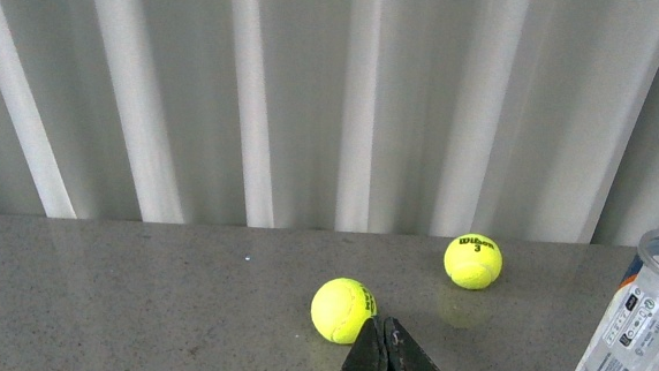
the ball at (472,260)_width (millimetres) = 68
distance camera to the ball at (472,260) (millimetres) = 549
